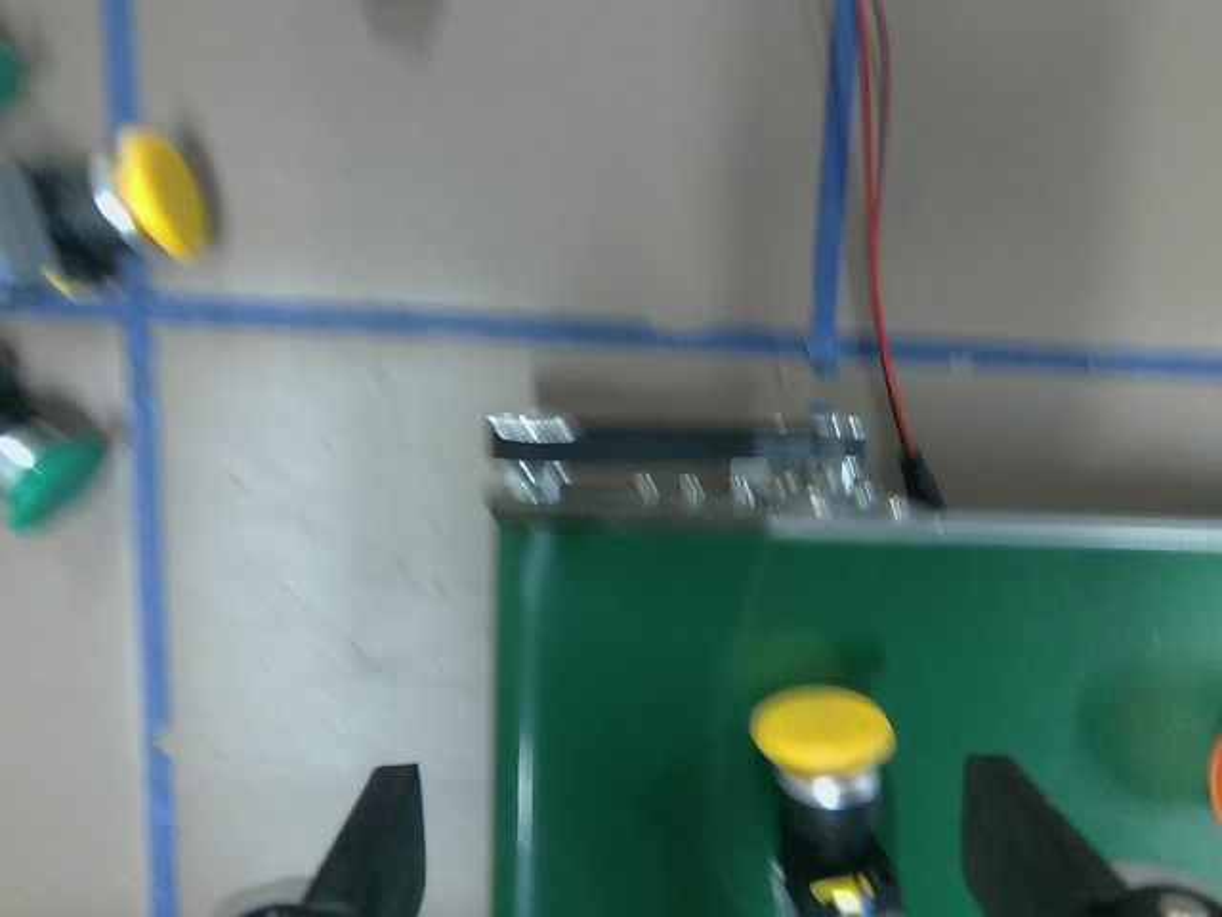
Compute the depth of the yellow button near (816, 730) in camera coordinates. Report lengths in cm. A rough figure will do. Just the number. 27
check: width of the yellow button near (816, 730) < 1.3cm? Answer yes or no. No
what length is the yellow button near (816, 730)
Report lengths in cm. A rough figure will do. Just the number. 4
